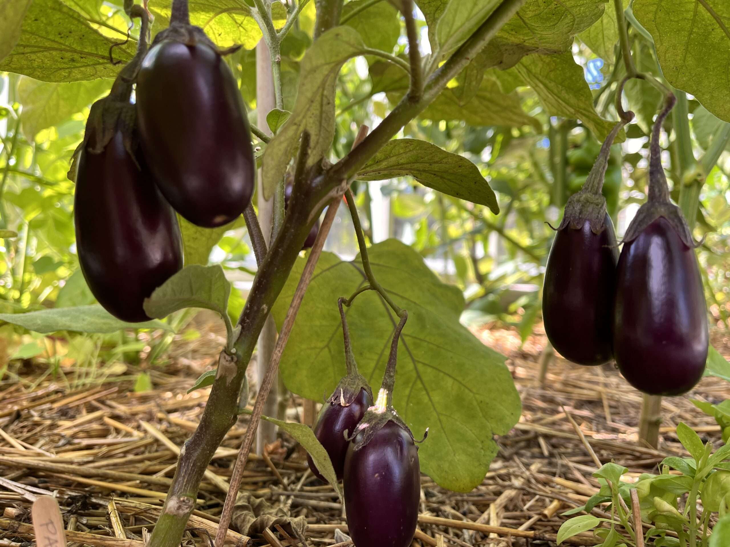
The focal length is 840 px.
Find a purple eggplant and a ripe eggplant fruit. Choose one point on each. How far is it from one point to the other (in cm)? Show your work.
Purple eggplant: pixel (121, 203), depth ≈ 46.0 cm
Ripe eggplant fruit: pixel (659, 294), depth ≈ 54.6 cm
Offset in the image plane ≈ 32.9 cm
Depth offset = 54.6 - 46.0 = 8.6 cm
Straight-line distance = √(offset in the image plane² + depth offset²) = √(32.9² + 8.6²) = 34.0 cm
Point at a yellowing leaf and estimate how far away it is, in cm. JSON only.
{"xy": [312, 103], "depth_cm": 48.7}
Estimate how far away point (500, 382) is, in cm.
75.7
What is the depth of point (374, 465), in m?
0.552
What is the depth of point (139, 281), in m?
0.468
